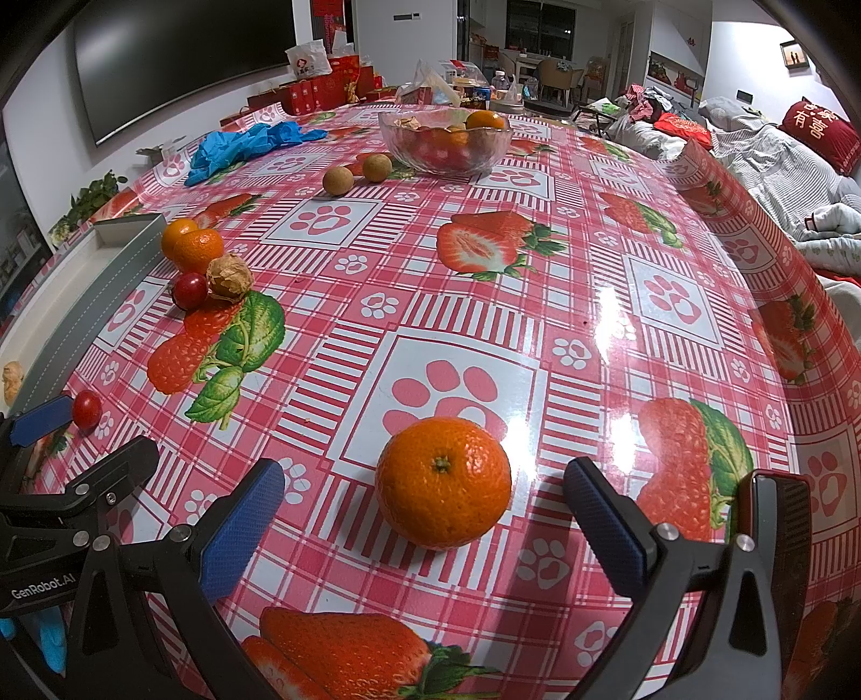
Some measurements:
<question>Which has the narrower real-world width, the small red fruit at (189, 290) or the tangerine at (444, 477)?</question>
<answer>The small red fruit</answer>
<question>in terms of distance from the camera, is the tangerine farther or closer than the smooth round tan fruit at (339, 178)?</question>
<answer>Closer</answer>
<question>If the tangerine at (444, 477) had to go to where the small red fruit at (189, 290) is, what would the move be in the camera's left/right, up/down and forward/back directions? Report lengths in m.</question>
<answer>0.142 m to the left / 0.072 m up / 0.078 m forward</answer>
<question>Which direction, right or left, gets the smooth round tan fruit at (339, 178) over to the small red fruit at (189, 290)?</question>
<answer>Left</answer>
